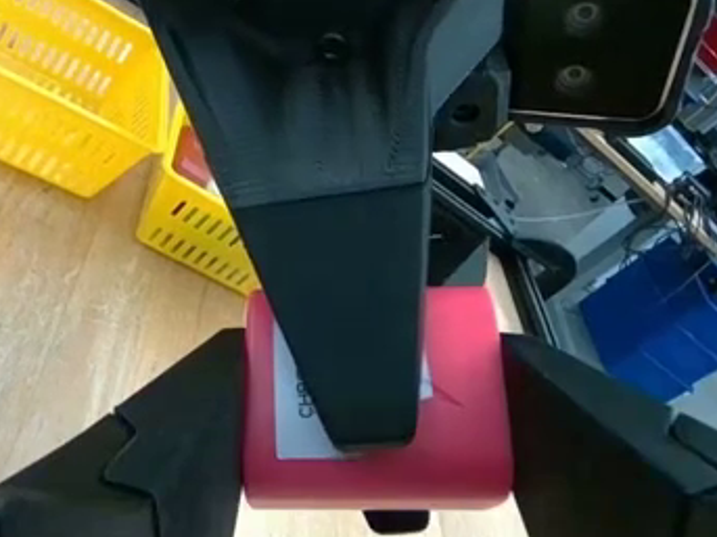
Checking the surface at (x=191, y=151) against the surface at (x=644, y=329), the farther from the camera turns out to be the surface at (x=644, y=329).
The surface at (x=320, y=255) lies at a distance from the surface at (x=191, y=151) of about 30.4 cm.
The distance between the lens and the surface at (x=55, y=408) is 26.1 cm.
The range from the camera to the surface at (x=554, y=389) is 8.4 cm.
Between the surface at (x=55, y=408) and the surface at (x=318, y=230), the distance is 21.3 cm.
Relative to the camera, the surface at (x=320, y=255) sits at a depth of 9.1 cm.
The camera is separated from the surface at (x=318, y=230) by 9.1 cm.
